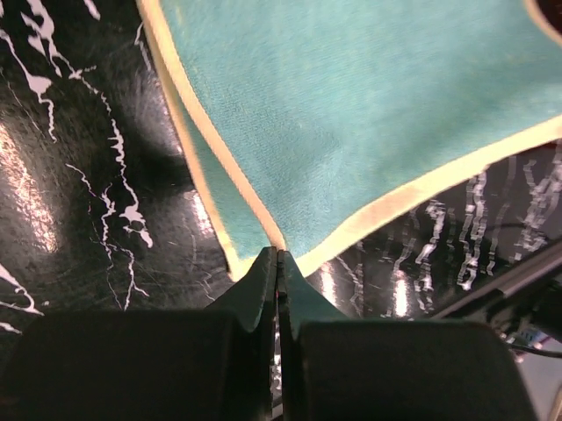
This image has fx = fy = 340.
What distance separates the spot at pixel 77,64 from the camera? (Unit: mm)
Approx. 146 millimeters.
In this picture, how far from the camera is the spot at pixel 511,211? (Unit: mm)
Approx. 350 millimeters.
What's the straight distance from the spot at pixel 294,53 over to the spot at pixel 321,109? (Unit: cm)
Approx. 3.4 centimeters.
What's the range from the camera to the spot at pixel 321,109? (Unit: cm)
Approx. 20.0 centimeters.
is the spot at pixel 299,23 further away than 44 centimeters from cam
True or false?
False.
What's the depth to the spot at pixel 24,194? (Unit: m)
Approx. 0.154 meters.
